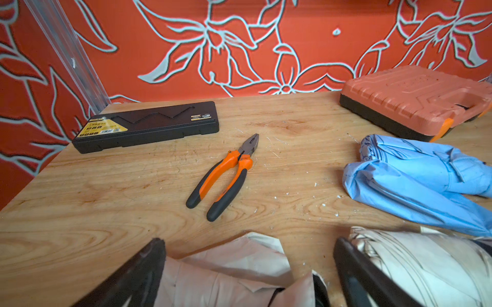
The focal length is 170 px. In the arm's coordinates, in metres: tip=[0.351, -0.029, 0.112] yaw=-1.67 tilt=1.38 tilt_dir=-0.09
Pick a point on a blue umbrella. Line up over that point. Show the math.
Blue umbrella: pixel (426, 159)
Spot straight below the gripper: (250, 281)
Error right in the picture ≈ 0.230 m
Error up in the picture ≈ 0.125 m
Picture right, in the arm's axes = (cos(yaw), sin(yaw)) = (cos(-1.67), sin(-1.67)) = (-0.099, -0.995)
Picture up, in the arm's axes = (-sin(yaw), cos(yaw)) = (0.995, -0.099)
Move = error right × picture right + error up × picture up = 0.230 × (-0.099, -0.995) + 0.125 × (0.995, -0.099) = (0.102, -0.241) m
Goal = tip + move = (0.351, -0.029) + (0.102, -0.241) = (0.453, -0.270) m
Distance to move = √(0.102² + (-0.241)²) = 0.262 m
Lined up to begin with (within 0.02 m)? 0.262 ≥ 0.02, so no
